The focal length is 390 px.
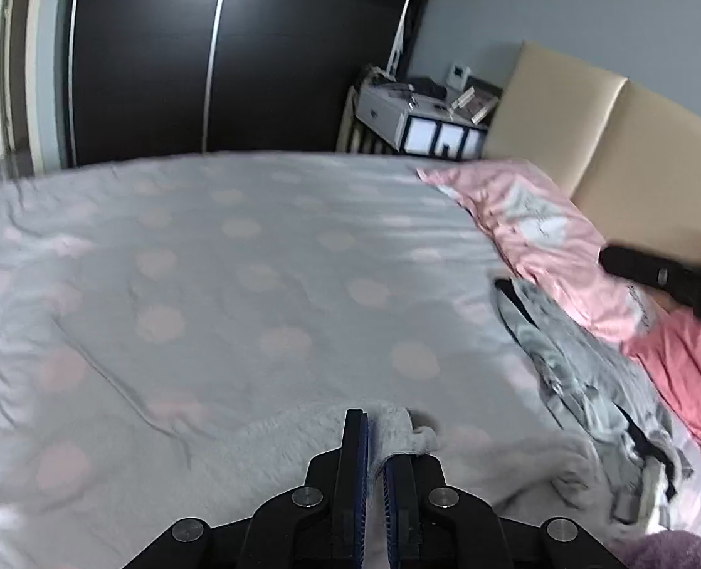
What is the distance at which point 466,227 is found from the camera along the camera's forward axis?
895 millimetres

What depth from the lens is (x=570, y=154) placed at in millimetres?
980

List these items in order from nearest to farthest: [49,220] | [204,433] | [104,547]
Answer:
[104,547], [204,433], [49,220]

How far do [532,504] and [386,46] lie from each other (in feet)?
6.512

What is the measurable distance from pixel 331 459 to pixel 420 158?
1.227 metres

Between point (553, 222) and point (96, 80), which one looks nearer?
point (553, 222)

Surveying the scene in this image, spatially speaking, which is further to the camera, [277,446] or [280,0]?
[280,0]

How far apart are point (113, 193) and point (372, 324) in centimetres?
63.8

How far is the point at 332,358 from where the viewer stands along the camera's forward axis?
1.654 ft

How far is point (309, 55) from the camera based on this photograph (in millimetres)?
1609

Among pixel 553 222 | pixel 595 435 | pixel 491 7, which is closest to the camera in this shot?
pixel 595 435

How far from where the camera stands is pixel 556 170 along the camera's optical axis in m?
1.033

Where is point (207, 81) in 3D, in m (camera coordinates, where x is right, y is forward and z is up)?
(-0.668, 1.532, 0.952)

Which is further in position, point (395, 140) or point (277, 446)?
point (395, 140)

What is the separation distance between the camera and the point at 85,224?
0.620m

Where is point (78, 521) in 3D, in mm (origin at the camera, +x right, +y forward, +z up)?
(-278, 257, -224)

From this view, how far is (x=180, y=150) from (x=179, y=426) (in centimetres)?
166.9

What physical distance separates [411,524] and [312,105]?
1963mm

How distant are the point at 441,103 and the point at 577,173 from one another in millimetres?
731

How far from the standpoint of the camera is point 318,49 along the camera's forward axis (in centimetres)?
160.3

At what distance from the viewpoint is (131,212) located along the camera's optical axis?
0.680 m

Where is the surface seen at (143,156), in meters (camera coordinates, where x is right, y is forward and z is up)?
(-1.012, 1.627, 0.643)

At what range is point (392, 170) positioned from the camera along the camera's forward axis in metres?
1.075
